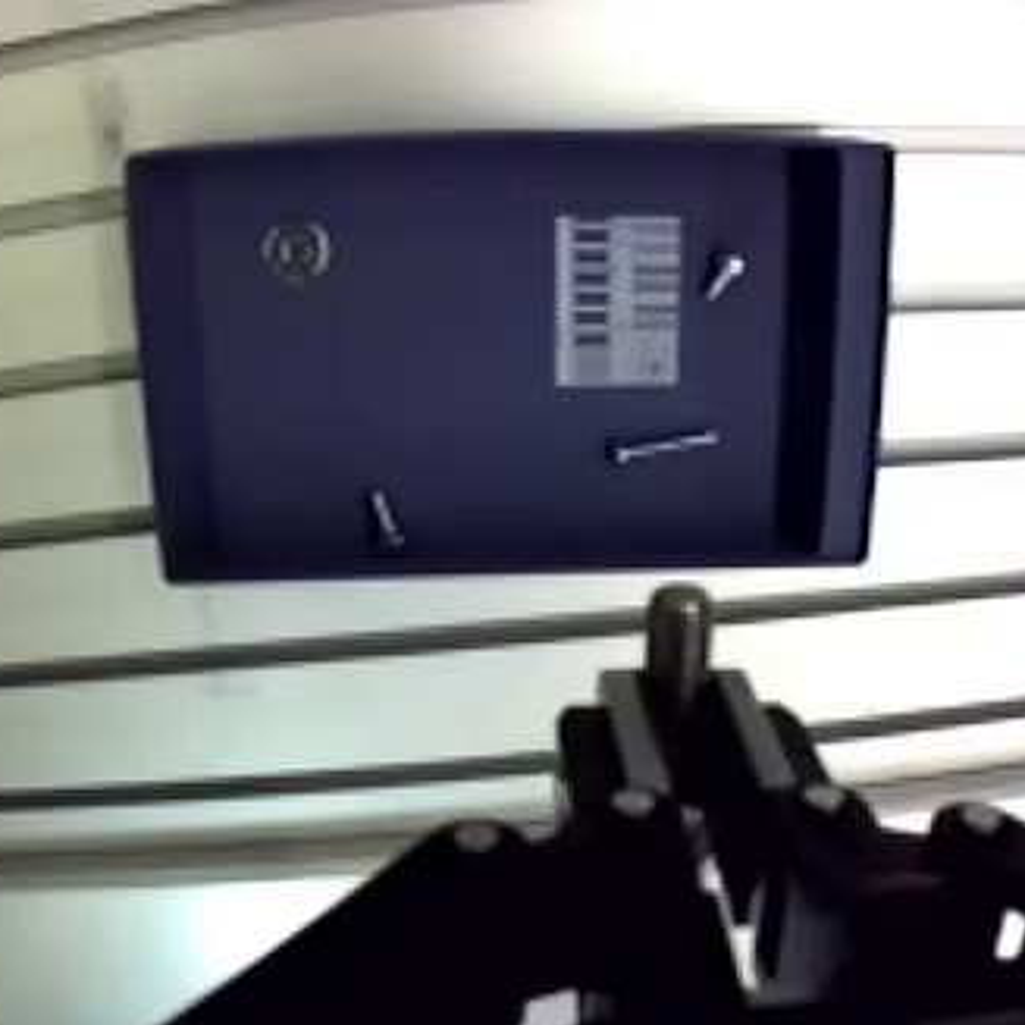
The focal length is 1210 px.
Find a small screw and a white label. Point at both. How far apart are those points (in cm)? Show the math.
Small screw: pixel (625, 452), depth: about 35.2 cm
White label: pixel (619, 252), depth: about 33.2 cm
Gap across the image: about 5.6 cm
Depth gap = 35.2 - 33.2 = 2.0 cm
Distance = sqrt(gap across the image^2 + depth gap^2) = sqrt(5.6^2 + 2.0^2) = 5.9 cm
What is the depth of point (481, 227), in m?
0.329
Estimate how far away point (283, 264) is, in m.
0.332
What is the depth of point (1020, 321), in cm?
34.7
